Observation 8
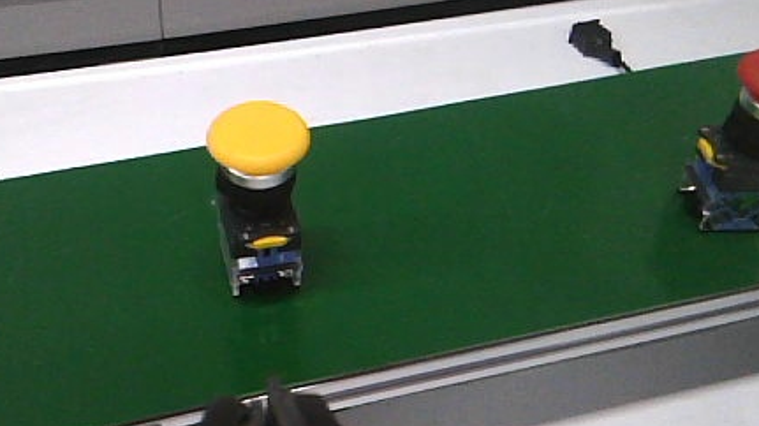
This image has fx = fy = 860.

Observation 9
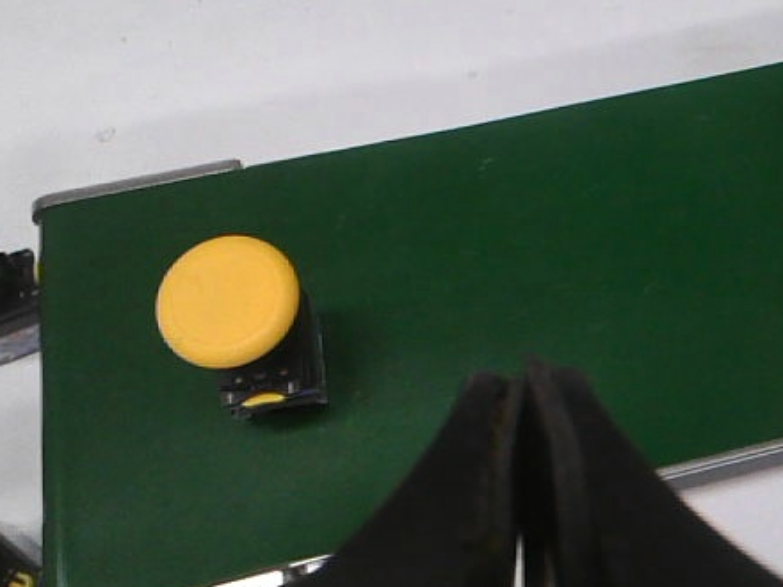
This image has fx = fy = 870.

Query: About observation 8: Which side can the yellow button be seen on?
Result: Left
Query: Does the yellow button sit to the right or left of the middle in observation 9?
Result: Left
